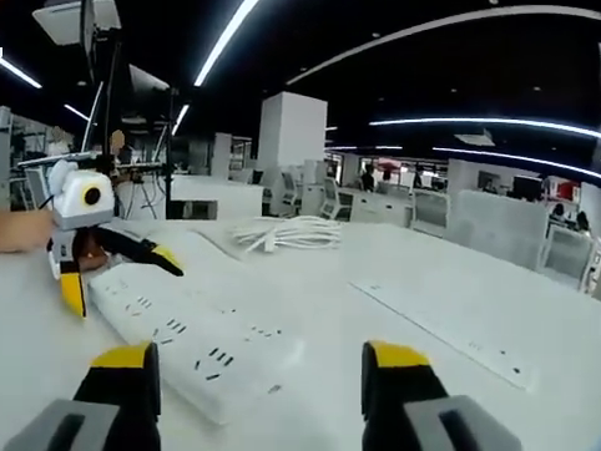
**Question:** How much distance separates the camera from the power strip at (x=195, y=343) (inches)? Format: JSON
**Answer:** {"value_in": 6.0}

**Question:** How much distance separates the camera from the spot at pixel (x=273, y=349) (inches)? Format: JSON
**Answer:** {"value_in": 6.3}

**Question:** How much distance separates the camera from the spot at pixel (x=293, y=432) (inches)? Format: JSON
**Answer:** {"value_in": 4.8}

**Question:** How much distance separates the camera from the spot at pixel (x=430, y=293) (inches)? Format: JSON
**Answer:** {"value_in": 14.1}

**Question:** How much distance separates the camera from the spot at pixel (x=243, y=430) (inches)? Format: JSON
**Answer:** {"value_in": 4.7}

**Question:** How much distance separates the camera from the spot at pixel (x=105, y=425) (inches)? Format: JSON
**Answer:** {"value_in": 1.6}

